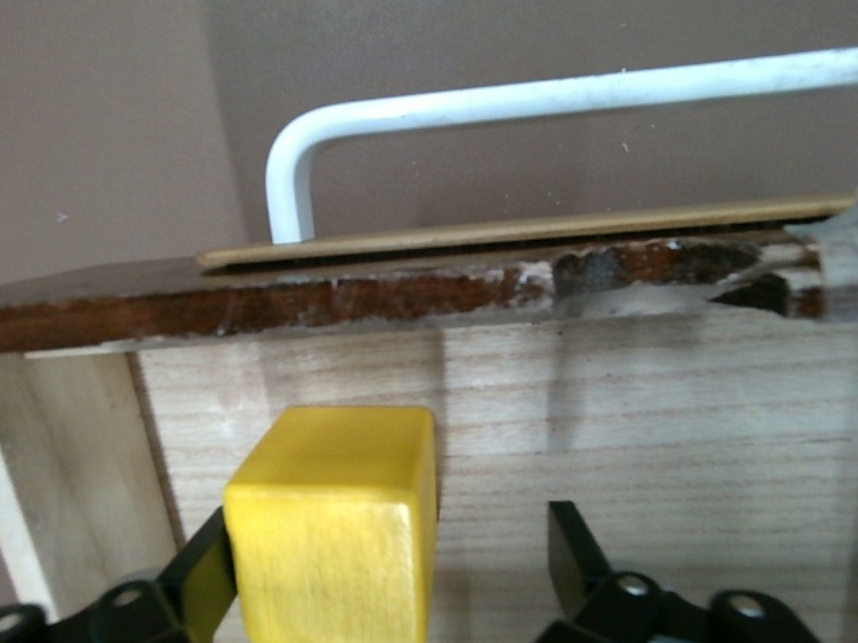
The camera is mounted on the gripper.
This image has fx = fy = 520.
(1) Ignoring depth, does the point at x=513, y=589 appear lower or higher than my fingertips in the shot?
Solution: lower
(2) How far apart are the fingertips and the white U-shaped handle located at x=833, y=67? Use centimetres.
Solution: 15.6
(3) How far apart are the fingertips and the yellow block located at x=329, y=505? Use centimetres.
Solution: 5.1
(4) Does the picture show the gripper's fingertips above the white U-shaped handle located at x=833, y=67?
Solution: no
